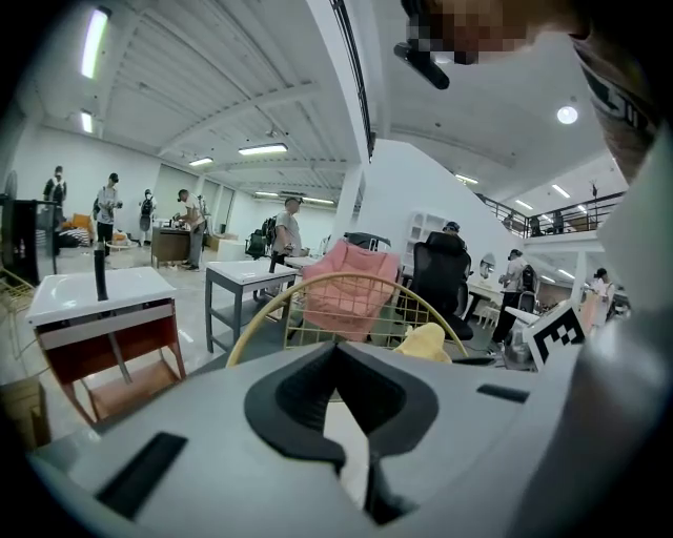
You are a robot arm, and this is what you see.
Between point (x=376, y=128) and point (x=339, y=163), the greater distance from the camera belongs to point (x=376, y=128).
The camera is separated from point (x=217, y=326) by 1.4 metres.
Depth-wise, of point (x=453, y=255) and point (x=187, y=249), the nearer is point (x=453, y=255).
The depth of point (x=410, y=145) is 3.2 metres.
The distance from the camera to point (x=348, y=178) is 2.7 metres.
The 3D distance between point (x=453, y=255) and point (x=376, y=128) comes to 5.6 metres.
